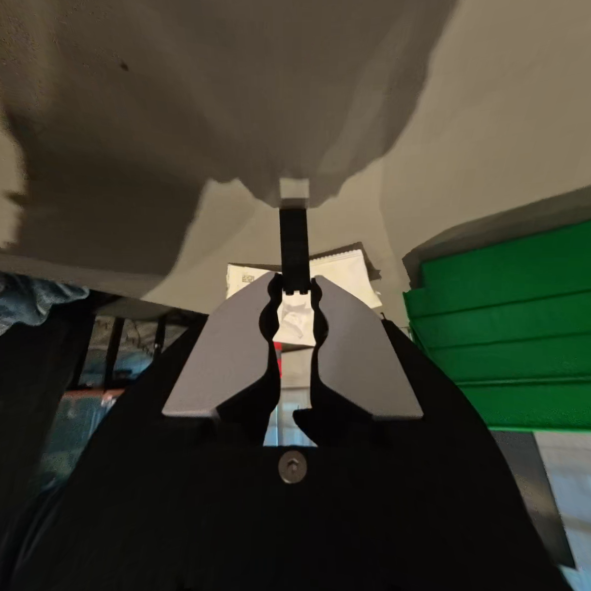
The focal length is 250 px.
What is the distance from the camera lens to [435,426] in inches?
2.38

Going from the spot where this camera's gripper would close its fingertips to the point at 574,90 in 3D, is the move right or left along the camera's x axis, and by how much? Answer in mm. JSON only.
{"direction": "right", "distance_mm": 106}

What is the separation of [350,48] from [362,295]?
6.85 inches

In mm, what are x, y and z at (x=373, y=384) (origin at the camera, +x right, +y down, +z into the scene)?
(22, 25, 70)

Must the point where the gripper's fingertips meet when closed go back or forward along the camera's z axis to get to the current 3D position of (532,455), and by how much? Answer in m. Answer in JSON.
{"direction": "forward", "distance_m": 1.585}

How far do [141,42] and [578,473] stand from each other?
4103 mm

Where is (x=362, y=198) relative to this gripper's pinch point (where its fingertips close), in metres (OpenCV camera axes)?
(0.039, -0.047, 0.001)

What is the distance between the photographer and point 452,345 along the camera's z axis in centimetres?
18.1

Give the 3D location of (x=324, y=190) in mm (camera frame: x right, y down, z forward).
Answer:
(16, -58, 137)

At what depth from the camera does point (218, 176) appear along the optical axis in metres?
0.125

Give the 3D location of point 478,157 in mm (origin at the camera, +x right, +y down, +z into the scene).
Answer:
(89, -67, 121)

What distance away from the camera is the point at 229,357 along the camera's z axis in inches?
3.06

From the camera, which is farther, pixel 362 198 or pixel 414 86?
pixel 362 198

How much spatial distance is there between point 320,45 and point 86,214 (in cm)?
15.1

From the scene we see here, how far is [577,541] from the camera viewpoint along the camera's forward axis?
2.338 meters

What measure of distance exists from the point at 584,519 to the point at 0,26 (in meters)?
4.232

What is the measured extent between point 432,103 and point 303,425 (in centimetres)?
22.2

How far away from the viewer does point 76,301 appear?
0.490m

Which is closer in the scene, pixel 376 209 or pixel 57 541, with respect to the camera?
pixel 57 541

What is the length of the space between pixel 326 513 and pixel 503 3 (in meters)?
0.138

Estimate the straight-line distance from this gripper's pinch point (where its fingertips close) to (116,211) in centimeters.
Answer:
11.3

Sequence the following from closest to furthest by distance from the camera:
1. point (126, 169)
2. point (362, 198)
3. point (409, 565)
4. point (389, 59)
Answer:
point (409, 565) < point (389, 59) < point (126, 169) < point (362, 198)

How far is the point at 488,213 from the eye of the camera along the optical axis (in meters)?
0.161

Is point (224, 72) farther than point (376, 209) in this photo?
No

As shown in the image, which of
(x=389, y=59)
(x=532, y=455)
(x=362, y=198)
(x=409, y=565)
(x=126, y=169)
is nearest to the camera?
(x=409, y=565)

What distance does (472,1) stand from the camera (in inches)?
2.81

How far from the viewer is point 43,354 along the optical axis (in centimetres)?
49.1
